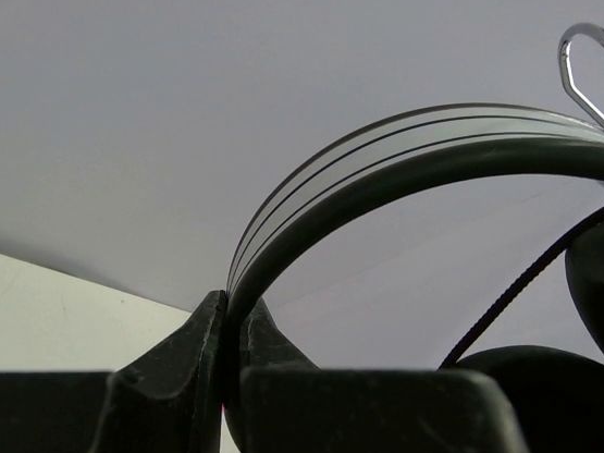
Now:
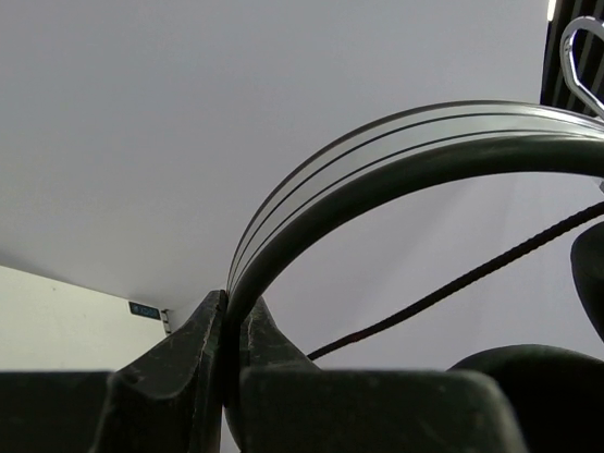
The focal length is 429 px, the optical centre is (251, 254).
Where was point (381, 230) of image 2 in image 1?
[466, 263]
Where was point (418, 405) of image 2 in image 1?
on the gripper
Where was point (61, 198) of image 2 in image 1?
[136, 217]
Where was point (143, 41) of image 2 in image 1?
[235, 67]
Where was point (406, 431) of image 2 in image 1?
on the gripper
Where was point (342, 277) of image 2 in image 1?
[417, 310]
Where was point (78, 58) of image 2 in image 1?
[167, 84]
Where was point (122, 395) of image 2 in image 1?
on the gripper
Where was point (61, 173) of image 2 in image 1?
[139, 194]
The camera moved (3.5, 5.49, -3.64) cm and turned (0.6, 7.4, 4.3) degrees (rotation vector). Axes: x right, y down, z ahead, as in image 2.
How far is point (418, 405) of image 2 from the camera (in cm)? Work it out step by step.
Match in image 1: it moves with the camera, so can't triangulate
Depth by eye ≈ 3.2 cm
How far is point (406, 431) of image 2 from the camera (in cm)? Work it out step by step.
Match in image 1: it moves with the camera, so can't triangulate
Depth by eye ≈ 3.1 cm
